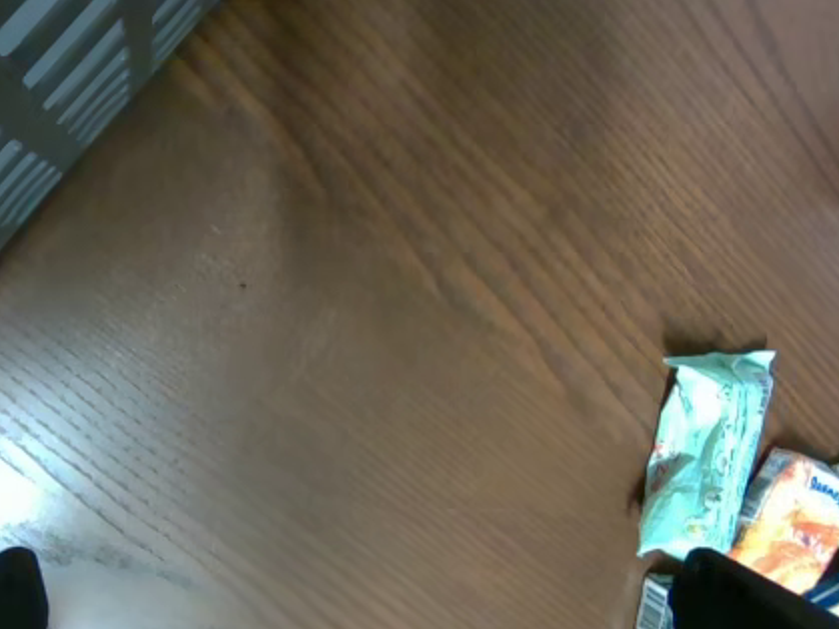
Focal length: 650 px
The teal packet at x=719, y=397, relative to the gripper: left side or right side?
right
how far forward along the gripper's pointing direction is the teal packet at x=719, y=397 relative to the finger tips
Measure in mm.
around 217mm
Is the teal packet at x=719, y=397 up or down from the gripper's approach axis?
down
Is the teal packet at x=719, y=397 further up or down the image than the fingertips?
up
